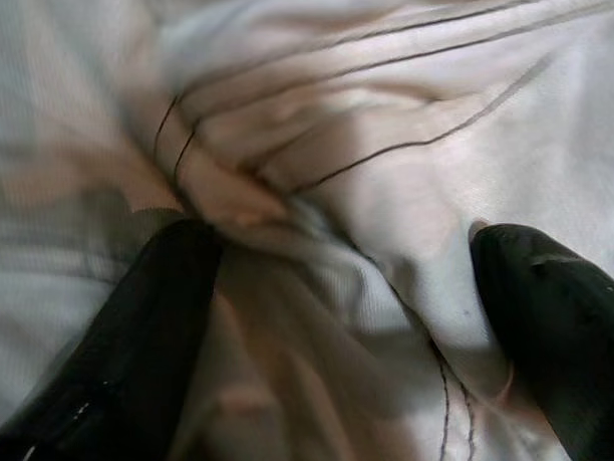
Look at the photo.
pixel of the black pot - Not in frame.
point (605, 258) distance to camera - 0.09m.
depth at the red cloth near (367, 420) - Can't see any red cloth.
